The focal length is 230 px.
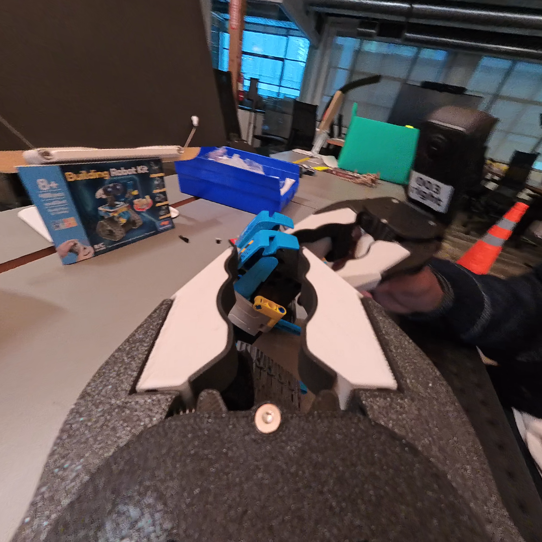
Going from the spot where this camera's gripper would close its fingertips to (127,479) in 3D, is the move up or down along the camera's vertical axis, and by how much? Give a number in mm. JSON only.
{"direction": "down", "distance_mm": 53}

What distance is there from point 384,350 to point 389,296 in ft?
0.677

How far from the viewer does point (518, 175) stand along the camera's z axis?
2653 millimetres

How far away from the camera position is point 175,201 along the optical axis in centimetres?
56.3

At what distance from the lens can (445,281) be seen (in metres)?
0.273

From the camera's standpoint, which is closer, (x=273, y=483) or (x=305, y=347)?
(x=273, y=483)

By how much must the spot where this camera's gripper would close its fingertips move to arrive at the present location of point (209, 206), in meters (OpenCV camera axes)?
(-0.155, -0.148, 0.418)

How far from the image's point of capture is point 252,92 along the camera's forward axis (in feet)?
12.118

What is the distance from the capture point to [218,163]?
52.9 centimetres

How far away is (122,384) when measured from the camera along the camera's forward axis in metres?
0.062

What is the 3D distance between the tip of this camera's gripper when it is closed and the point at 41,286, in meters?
0.318

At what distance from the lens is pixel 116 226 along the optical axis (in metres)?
0.360

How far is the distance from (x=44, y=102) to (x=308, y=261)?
1.270ft

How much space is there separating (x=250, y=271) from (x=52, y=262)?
0.338m

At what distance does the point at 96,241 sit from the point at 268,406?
0.394 metres

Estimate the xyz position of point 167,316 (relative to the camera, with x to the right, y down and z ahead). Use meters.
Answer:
(-0.038, 0.017, 0.084)

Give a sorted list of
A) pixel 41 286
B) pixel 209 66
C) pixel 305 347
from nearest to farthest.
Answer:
pixel 305 347 < pixel 41 286 < pixel 209 66

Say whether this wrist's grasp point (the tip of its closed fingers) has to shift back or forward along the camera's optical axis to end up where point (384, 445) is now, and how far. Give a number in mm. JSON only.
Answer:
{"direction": "back", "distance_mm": 105}

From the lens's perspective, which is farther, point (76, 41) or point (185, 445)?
point (76, 41)

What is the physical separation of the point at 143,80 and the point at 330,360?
0.492 metres

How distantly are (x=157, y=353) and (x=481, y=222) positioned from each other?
4.817 m

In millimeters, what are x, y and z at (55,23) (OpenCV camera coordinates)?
(-261, -299, 275)

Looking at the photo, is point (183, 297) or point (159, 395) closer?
point (159, 395)

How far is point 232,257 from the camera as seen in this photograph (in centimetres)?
12.2

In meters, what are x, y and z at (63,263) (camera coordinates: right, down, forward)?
(-0.289, -0.011, 0.317)

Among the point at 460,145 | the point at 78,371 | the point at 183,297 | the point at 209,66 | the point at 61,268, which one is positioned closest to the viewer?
the point at 183,297

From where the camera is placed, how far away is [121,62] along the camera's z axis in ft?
1.095
